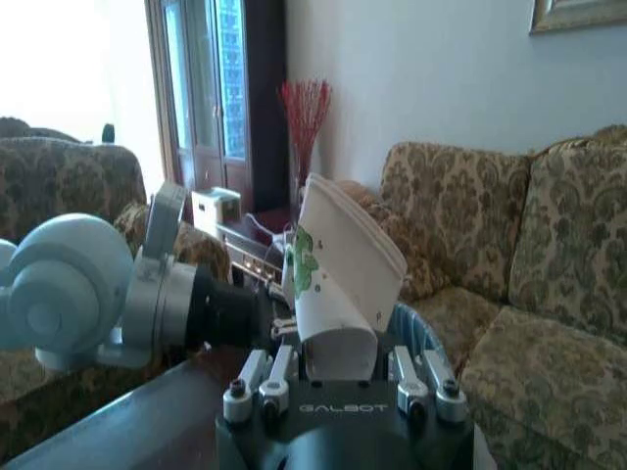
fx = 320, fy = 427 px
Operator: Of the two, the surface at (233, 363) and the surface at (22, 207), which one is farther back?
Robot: surface at (22, 207)
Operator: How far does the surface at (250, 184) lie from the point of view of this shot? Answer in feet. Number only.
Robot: 8.8
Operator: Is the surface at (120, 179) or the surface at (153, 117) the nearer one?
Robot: surface at (120, 179)
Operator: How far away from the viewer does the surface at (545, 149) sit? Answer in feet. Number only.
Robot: 4.9
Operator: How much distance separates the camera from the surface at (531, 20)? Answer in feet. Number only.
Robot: 5.1
